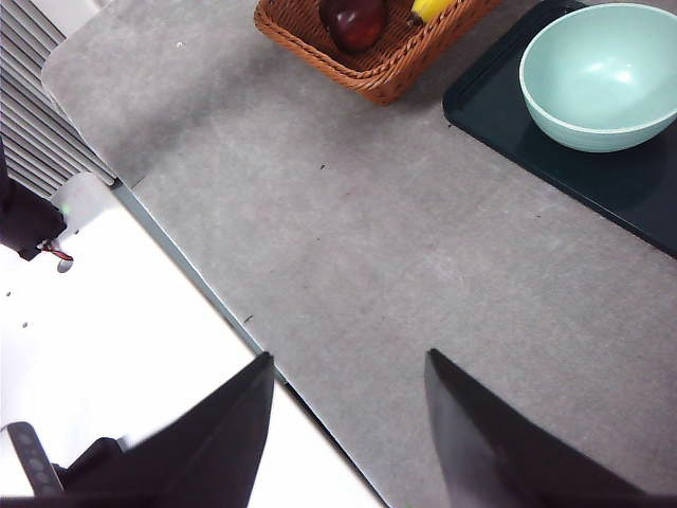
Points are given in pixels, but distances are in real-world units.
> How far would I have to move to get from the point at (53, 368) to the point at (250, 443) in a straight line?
16.7 inches
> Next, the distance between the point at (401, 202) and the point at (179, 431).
13.5 inches
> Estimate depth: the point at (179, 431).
3.3 inches
